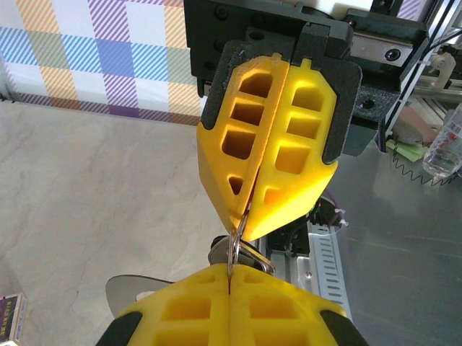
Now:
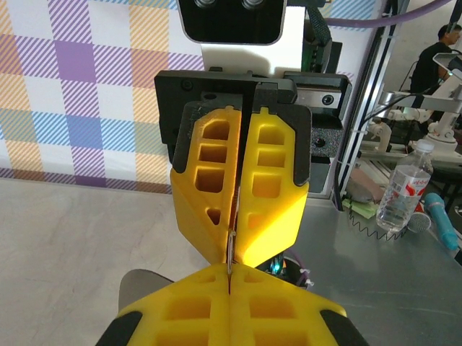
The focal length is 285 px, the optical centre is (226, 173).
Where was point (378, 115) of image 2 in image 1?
[448, 42]
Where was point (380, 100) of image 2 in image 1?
[454, 23]
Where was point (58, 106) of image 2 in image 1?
[87, 28]
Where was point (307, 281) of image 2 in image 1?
[342, 221]
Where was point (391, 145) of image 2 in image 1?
[451, 81]
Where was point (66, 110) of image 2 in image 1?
[96, 33]
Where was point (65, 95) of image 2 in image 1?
[93, 15]
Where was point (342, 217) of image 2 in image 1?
[384, 159]
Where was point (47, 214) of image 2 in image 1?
[84, 142]
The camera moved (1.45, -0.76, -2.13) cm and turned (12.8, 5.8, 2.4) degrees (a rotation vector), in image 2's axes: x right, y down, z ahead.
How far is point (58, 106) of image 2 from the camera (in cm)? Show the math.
Match in image 1: (87, 28)
Lens distortion: small
With the camera's turn undone = (87, 28) rotated by (-12.8, -5.8, -2.4) degrees = (58, 102)
Parallax in y = 102 - 106 = -4 px, too small to triangulate
Depth by eye ≈ 71.8 cm
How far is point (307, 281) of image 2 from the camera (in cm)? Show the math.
Match in image 1: (342, 221)
Lens distortion: small
With the camera's turn undone = (342, 221) rotated by (-12.8, -5.8, -2.4) degrees = (319, 283)
Parallax in x = 319 - 307 = 12 px
Pixels from centre = 319 - 226 = 93 px
Depth = (focal length × move right - pixels from centre × move ahead) / parallax = (285 × 1.45 - 93 × (-2.13)) / 12 = (413.25 - (-198.09)) / 12 = 611.34 / 12 = 50.9 cm
